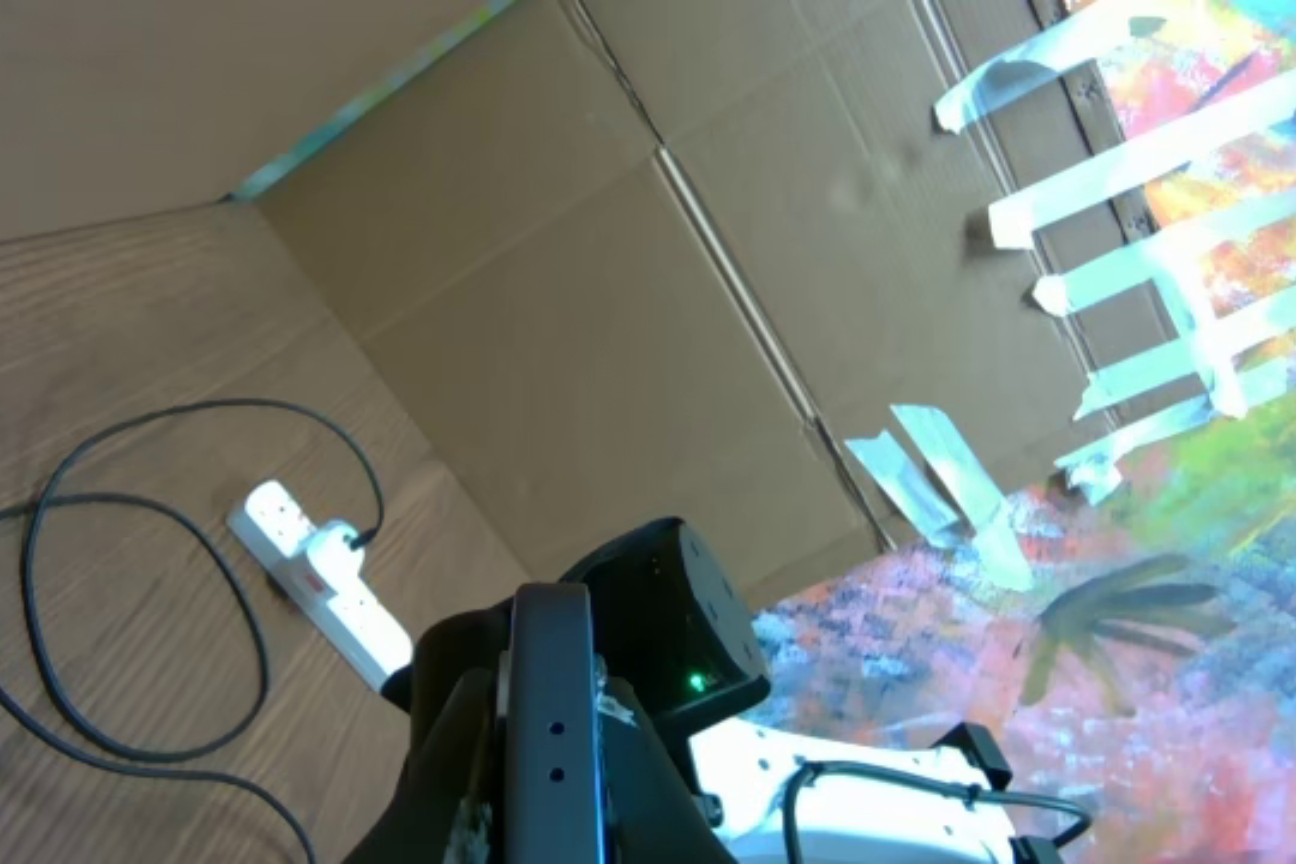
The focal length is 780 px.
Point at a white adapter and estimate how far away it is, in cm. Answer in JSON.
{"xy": [308, 555], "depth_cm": 62.0}
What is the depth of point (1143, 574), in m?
1.007
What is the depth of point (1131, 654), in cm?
105.2
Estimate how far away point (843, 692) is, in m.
1.120
